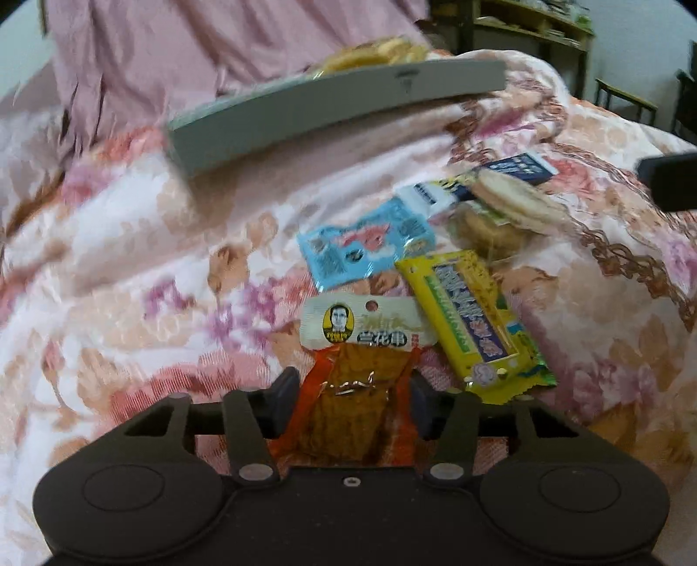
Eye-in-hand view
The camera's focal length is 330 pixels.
Prompt: Depth reading at the spot at pixel (392,406)? (in centimeters)
Response: 13.7 cm.

Prompt: Need depth of the spot at pixel (114,243) from the camera. (in centimeters)
Response: 19.7 cm.

Prompt: How far into the scene is the spot at pixel (382,146), counting from the camera? (in centimeters)
Response: 26.5 cm.

Prompt: When you look at this photo, can you tell me which of the two, the spot at pixel (231,137) or the spot at pixel (263,194), is positioned farther away from the camera that took it?
Response: The spot at pixel (263,194).

Prompt: Can you measure the spot at pixel (263,194) to the spot at pixel (114,243)? (in centimeters)
Response: 12.4 cm.

